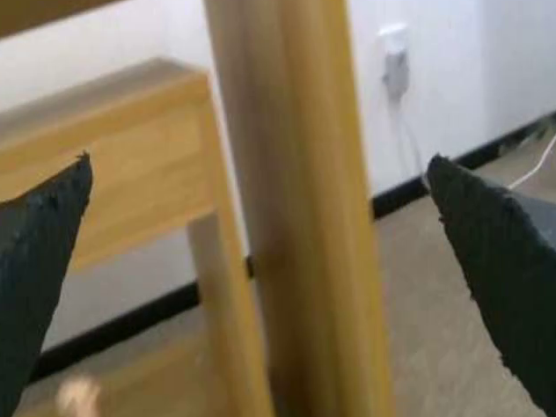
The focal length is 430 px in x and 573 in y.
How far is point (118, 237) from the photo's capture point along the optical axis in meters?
0.341

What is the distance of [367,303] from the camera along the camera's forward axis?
1.330 ft

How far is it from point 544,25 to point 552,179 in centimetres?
39.0

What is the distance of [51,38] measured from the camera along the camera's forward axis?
79.7 cm

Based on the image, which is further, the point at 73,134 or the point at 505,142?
the point at 505,142

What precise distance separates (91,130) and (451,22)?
3.774 ft

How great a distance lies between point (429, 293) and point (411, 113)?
0.432 meters

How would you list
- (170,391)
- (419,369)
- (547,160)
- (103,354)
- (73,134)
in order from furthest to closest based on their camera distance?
(547,160) → (103,354) → (419,369) → (170,391) → (73,134)

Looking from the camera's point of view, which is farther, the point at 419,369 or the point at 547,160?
the point at 547,160

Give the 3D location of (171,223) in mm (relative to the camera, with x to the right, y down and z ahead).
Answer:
(-92, 9, 356)

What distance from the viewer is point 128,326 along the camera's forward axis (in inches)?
40.68

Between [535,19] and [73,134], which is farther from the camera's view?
[535,19]

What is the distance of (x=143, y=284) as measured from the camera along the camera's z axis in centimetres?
103.3

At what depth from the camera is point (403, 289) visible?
99.2 centimetres

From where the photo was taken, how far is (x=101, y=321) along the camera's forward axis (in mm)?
1007

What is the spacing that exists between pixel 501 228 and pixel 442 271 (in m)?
0.972

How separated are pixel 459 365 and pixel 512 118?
0.839 meters

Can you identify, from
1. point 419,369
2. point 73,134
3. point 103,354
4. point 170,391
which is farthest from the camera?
point 103,354

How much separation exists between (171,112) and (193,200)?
0.059 meters

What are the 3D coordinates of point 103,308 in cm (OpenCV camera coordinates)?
(-42.4, 18.1, 100.2)

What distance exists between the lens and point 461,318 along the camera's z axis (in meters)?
0.883

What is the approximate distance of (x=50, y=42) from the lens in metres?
0.798

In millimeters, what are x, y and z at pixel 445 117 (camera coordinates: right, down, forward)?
(479, -201, 1285)
